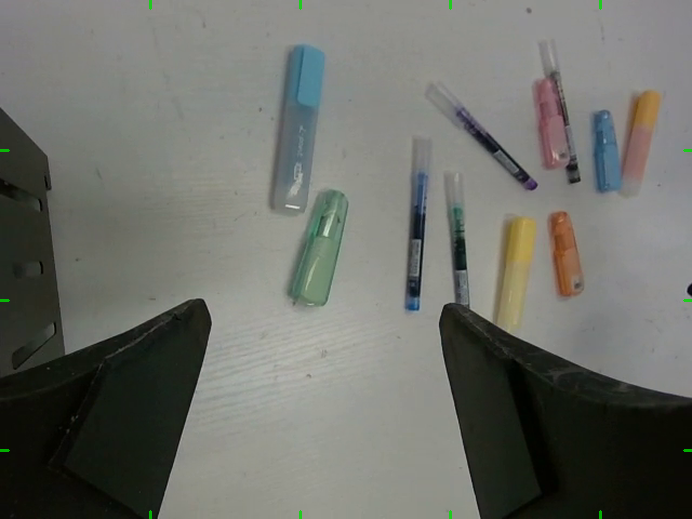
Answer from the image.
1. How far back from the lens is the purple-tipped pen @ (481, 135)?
About 37.3 centimetres.
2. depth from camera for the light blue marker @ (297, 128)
About 29.3 centimetres.
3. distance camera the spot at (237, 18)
About 28.6 centimetres.
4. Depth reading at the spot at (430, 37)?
About 35.5 centimetres.
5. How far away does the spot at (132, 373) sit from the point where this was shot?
About 9.8 centimetres.
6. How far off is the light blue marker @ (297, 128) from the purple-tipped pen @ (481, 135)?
About 17.5 centimetres.
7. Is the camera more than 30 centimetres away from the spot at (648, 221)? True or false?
True.
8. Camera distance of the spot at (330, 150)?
About 31.7 centimetres.
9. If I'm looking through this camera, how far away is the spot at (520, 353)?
About 9.5 centimetres.
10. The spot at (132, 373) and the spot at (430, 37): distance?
About 35.9 centimetres.
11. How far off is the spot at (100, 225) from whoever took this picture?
About 25.4 centimetres.
